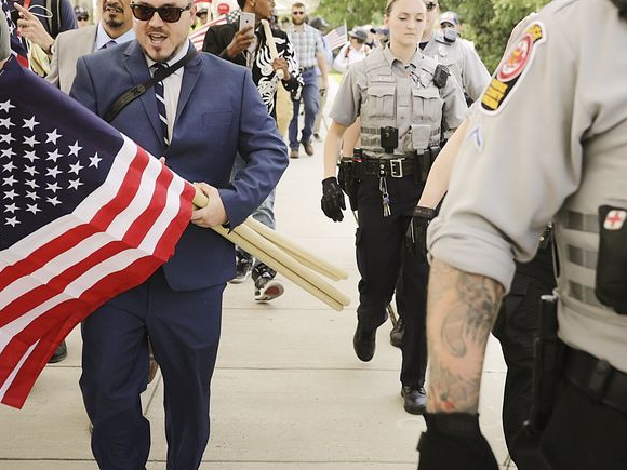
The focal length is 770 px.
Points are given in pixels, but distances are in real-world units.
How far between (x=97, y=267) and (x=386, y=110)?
2042mm

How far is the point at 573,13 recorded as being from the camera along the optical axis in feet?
5.08

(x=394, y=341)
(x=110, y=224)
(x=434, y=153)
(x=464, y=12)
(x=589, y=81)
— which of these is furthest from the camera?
(x=464, y=12)

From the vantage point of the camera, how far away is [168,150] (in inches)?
117

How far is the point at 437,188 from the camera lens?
10.4ft

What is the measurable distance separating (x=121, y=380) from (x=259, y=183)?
914mm

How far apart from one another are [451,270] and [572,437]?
43 cm

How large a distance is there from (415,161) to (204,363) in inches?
67.3

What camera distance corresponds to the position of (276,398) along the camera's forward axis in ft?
13.9

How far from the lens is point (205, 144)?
3007 millimetres

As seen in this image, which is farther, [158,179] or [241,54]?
[241,54]

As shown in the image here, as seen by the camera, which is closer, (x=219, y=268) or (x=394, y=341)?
(x=219, y=268)

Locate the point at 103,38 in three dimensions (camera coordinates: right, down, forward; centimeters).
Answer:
(-124, -116, 447)

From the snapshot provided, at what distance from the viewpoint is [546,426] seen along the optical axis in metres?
1.75

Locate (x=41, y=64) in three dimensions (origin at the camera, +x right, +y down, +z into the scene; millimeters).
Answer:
(-1681, -1057, 4672)

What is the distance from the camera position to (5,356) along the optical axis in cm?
287

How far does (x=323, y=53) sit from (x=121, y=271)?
12.3m

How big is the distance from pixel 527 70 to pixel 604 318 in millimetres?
524

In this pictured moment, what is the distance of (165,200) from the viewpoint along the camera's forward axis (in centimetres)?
277

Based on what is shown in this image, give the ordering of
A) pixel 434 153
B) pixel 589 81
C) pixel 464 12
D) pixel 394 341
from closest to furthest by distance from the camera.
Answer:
pixel 589 81
pixel 434 153
pixel 394 341
pixel 464 12

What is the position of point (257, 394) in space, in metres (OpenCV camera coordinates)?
(-0.31, 0.87, 4.26)

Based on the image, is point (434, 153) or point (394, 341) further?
point (394, 341)

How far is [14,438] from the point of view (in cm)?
371
